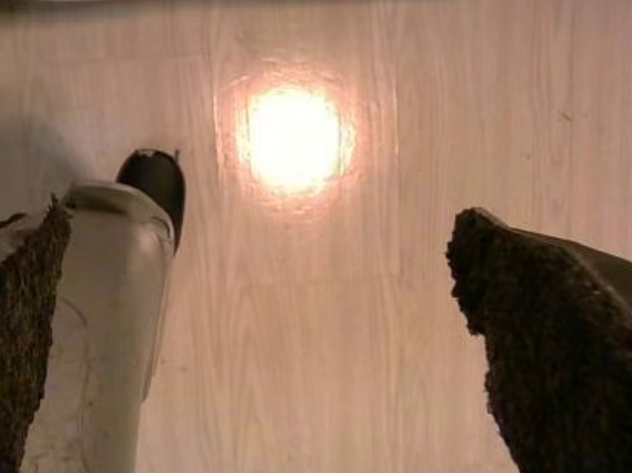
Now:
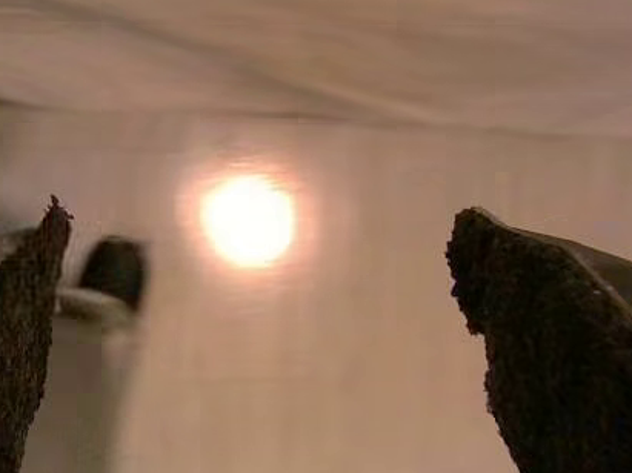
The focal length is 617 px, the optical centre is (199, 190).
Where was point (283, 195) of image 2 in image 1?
[321, 87]
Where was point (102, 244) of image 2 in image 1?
[135, 158]
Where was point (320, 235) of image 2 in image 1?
[364, 125]
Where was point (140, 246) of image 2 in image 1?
[175, 156]
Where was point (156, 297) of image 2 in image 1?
[196, 208]
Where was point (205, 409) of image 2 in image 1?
[260, 315]
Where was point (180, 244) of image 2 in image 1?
[217, 150]
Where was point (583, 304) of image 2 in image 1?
on the gripper
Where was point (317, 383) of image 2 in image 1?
[373, 279]
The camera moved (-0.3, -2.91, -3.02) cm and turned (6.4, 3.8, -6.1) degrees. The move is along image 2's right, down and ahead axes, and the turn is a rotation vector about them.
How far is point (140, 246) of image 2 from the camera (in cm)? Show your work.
In image 1: (175, 156)
Lens distortion: small
Without the rotation = (175, 156) rotated by (-6.4, -3.8, 6.1) degrees = (134, 220)
Shift in y = 220 − 246 = -26 px
Pixels from centre = 220 − 190 = 30 px
Depth = (focal length × move down − pixels from centre × move ahead) ÷ shift = (617 × (-2.91) − 30 × (-3.02)) ÷ (-26) = (-1795.47 − (-90.6)) ÷ (-26) = -1704.87 ÷ (-26) = 65.6 cm
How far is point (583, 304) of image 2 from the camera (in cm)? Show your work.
In image 1: it moves with the camera, so can't triangulate
Depth ≈ 7.3 cm
